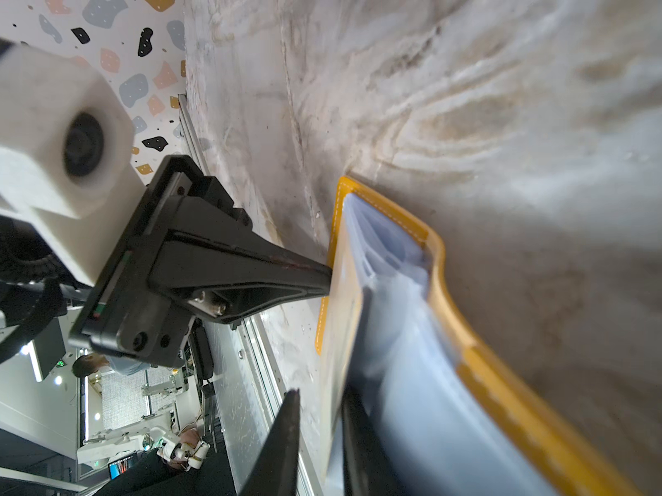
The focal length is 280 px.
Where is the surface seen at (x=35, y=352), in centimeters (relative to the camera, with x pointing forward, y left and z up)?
(66.0, 72.8, -24.1)

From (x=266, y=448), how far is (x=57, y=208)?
84 mm

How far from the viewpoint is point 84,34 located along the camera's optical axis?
38.8 centimetres

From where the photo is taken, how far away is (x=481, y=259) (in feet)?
0.266

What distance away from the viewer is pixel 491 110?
0.073m

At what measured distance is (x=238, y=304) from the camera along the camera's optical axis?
15.8 cm

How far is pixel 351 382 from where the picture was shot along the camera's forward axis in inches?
3.56

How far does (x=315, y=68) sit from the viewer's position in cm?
13.5

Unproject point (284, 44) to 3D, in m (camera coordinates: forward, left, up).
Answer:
(0.156, 0.027, 0.109)

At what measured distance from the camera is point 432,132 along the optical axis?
8.8cm

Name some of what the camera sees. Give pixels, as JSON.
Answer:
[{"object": "mustard-yellow card holder", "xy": [466, 335]}]

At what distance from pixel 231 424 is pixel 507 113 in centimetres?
60.9

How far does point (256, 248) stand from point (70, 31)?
509 millimetres

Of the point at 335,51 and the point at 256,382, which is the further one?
the point at 256,382

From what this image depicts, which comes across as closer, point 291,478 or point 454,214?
point 291,478

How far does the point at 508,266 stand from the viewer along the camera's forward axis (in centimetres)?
7.5

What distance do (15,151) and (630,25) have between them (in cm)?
13.1

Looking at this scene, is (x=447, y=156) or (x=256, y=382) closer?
(x=447, y=156)
